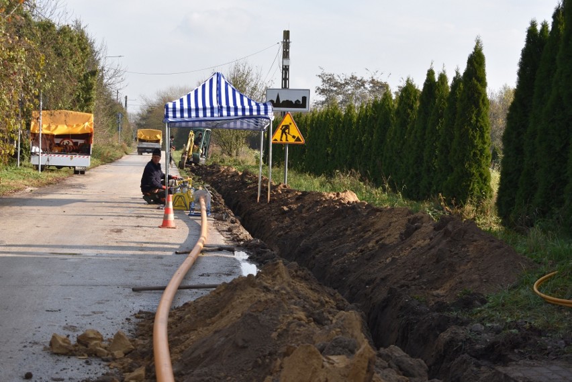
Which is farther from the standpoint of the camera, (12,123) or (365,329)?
(12,123)

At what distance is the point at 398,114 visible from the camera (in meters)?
20.8

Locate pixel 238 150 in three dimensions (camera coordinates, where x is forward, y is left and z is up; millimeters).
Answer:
(49281, 3312, 2819)

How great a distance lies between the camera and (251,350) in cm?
496

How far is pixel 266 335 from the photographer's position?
5.19 meters

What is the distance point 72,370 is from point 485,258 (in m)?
4.64

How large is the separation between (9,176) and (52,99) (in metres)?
3.47

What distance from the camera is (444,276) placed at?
305 inches

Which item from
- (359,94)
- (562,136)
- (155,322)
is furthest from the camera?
(359,94)

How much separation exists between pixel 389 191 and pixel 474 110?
5.72 meters

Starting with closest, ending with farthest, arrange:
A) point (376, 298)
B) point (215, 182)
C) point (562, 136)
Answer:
point (376, 298)
point (562, 136)
point (215, 182)

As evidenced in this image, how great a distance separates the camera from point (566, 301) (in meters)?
6.12

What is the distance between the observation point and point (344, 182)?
74.9 feet

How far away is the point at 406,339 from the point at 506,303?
1000 millimetres

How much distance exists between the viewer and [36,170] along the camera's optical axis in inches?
1177

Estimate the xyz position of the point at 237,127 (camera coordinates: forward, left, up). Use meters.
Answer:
(19.91, 1.36, 1.80)

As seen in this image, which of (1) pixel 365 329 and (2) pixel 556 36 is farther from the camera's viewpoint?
(2) pixel 556 36

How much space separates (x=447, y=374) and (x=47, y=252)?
6856 mm

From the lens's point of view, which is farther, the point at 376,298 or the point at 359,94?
the point at 359,94

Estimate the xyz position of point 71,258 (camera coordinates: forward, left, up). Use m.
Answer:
(10.06, 3.06, -0.96)

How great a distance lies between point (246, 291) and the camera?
6.49 meters

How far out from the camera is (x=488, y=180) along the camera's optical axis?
46.9 feet

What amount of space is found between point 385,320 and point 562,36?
563cm
